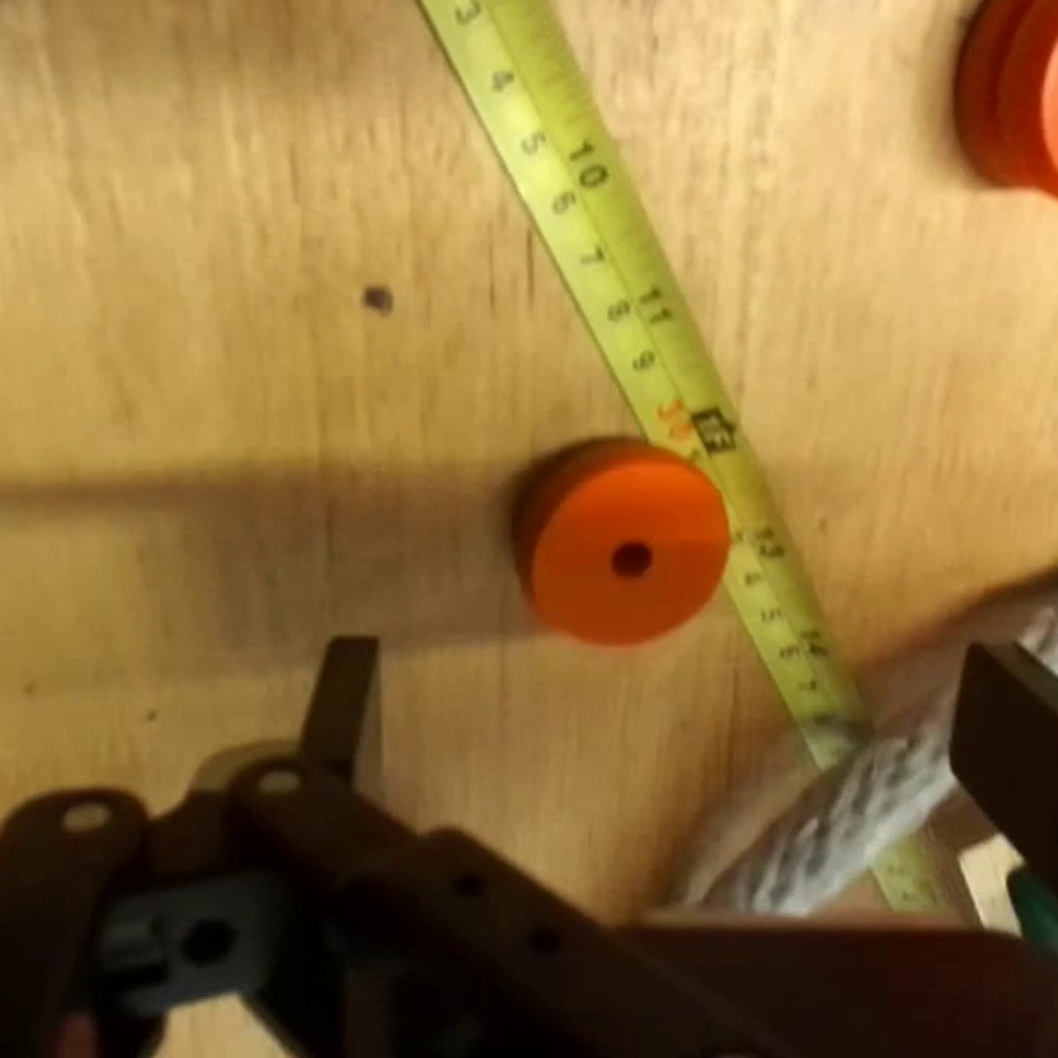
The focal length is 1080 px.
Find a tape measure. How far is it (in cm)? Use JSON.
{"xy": [547, 166], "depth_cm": 15.7}
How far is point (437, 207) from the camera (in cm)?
15.7
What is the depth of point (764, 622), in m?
0.202
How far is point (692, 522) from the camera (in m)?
0.174
